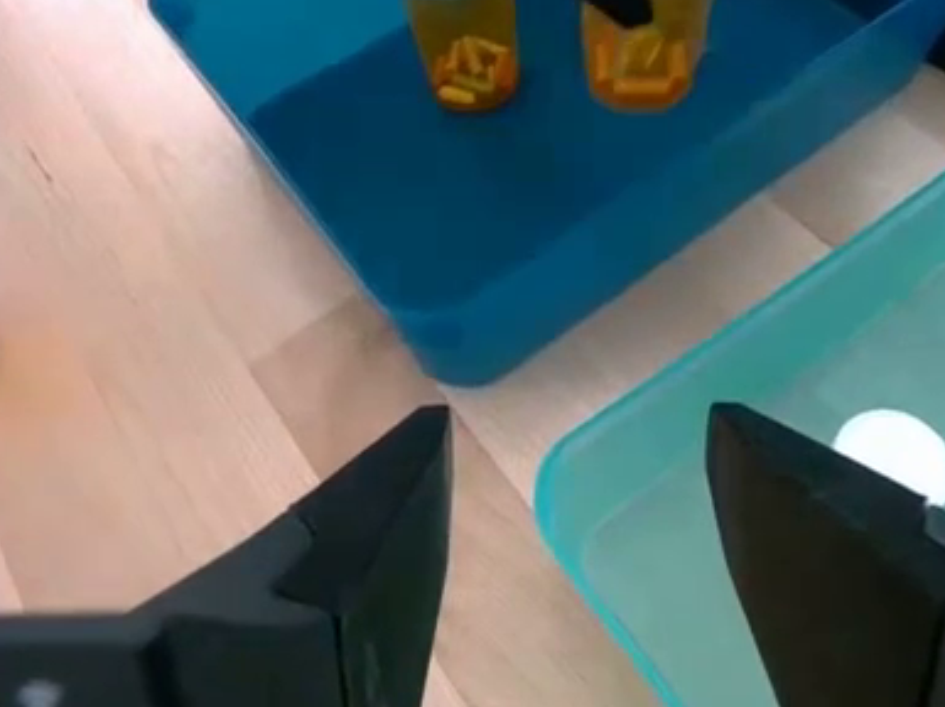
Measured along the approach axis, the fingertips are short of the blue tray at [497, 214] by 20.0 centimeters.
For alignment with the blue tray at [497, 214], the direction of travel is left.
